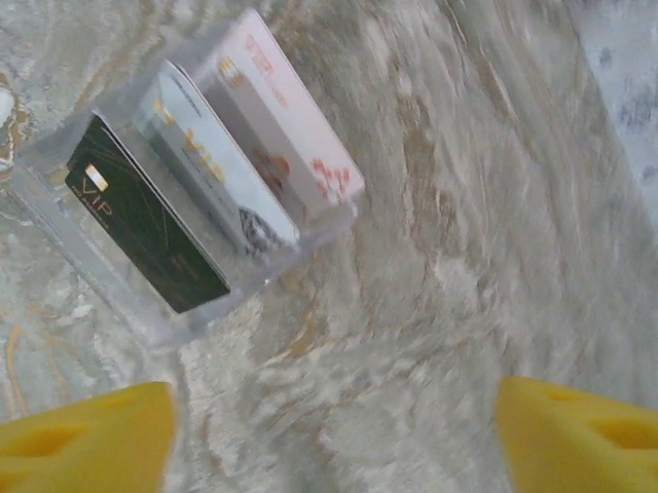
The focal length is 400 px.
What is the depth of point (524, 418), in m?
0.082
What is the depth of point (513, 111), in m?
0.320
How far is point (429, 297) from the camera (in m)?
0.286
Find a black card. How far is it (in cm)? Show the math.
Location: (106, 180)
Edge pixels: (79, 145), (200, 303)
Size in pixels = √((200 − 79)² + (303 − 145)²) = 199 px
Actual size ≈ 8.8 cm
Distance from the camera = focal length × actual size / size in pixels = 400 × 8.8 / 199 = 17.7 cm
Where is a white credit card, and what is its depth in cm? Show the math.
Location: (293, 143)
Edge pixels: (221, 39), (328, 205)
Size in pixels = √((328 − 221)² + (205 − 39)²) = 197 px
Actual size ≈ 8.6 cm
Distance from the camera = focal length × actual size / size in pixels = 400 × 8.6 / 197 = 17.5 cm
